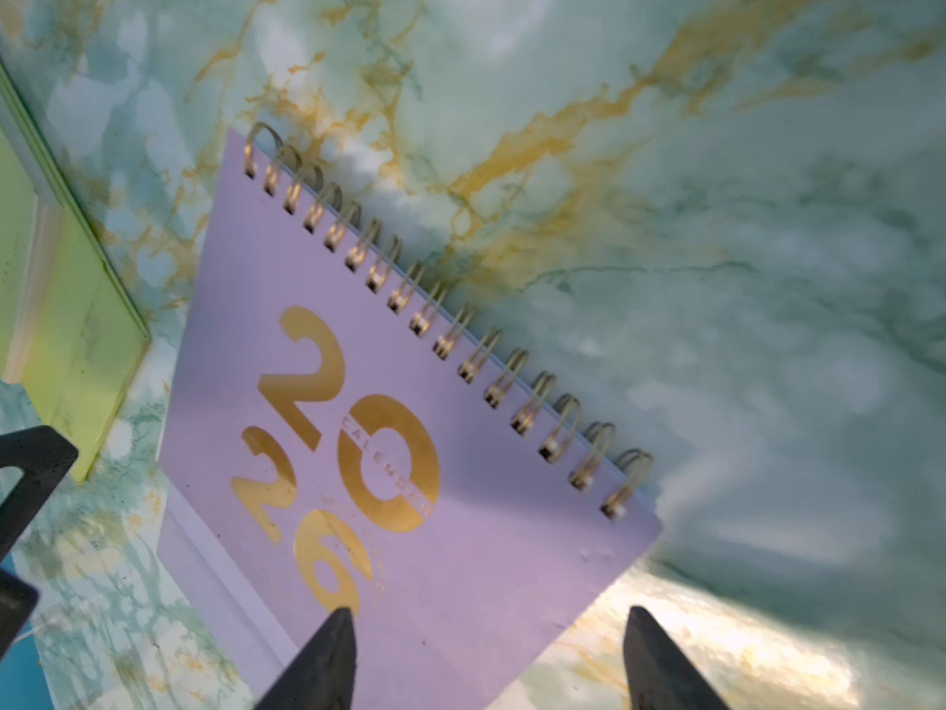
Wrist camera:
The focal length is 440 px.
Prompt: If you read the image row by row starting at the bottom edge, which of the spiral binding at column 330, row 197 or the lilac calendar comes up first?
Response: the lilac calendar

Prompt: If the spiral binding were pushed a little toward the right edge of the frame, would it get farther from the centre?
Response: no

